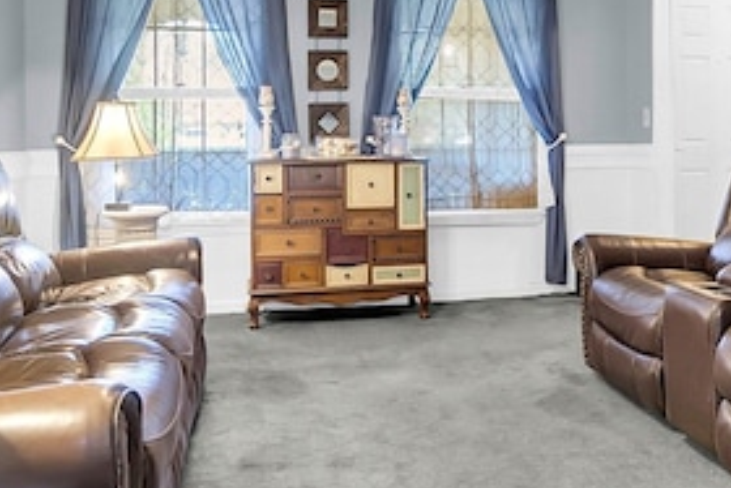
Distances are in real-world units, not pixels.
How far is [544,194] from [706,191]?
110 centimetres

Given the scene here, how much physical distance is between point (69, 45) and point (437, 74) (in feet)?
7.53

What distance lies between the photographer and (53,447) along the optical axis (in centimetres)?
164

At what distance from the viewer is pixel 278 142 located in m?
5.21

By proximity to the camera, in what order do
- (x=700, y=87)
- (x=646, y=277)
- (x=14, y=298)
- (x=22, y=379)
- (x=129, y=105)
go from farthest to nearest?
(x=700, y=87) > (x=129, y=105) > (x=646, y=277) > (x=14, y=298) > (x=22, y=379)

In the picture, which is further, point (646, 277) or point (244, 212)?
point (244, 212)

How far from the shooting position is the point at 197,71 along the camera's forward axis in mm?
5281

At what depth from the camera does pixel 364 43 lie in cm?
527

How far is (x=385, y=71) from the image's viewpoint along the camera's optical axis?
17.2 ft

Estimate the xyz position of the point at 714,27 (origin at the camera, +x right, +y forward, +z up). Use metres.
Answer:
(2.39, 5.32, 1.47)

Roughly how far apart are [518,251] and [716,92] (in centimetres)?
174

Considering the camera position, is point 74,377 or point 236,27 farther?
point 236,27

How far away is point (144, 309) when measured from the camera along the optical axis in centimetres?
300

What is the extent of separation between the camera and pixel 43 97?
5089mm

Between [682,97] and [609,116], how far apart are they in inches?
20.2

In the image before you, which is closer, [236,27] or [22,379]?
[22,379]

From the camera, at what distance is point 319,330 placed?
4882 mm

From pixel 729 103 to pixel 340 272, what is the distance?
114 inches

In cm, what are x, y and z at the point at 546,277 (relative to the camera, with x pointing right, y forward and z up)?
(125, 564, -22)

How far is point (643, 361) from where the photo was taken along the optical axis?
3229 millimetres

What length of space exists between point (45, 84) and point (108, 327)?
2.83 metres

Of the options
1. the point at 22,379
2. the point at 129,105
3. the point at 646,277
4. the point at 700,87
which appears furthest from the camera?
the point at 700,87

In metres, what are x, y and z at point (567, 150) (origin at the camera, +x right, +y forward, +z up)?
(1.39, 5.54, 0.65)
